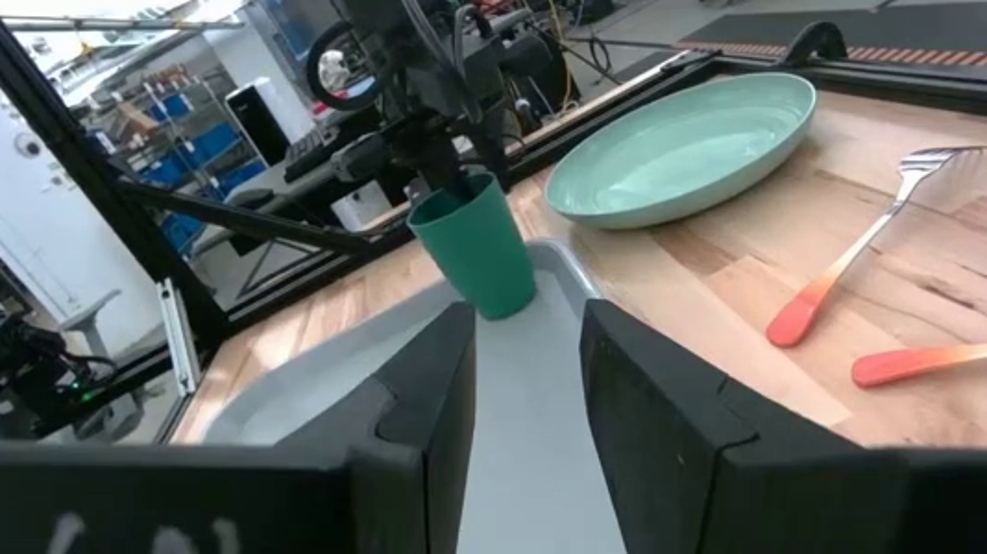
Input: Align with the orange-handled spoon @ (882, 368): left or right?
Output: Looks like right.
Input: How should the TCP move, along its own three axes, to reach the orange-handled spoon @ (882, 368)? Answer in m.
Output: Move the gripper 0.182 m right, 0.105 m down and 0.141 m forward.
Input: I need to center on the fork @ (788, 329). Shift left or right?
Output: Right, that's it.
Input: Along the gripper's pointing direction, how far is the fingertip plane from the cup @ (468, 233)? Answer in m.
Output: Still 0.330 m.
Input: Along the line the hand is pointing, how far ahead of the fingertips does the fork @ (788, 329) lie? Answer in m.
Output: Still 0.192 m.
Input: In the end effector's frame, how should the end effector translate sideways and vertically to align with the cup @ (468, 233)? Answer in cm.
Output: To line the gripper up with the cup @ (468, 233) in its own frame, it should move 1.4 cm left and 11.1 cm down.
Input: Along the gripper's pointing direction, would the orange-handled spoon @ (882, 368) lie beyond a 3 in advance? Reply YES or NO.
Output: YES
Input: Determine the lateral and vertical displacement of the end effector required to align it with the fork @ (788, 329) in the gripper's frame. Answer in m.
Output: To line the gripper up with the fork @ (788, 329) in its own frame, it should move 0.163 m right and 0.114 m down.
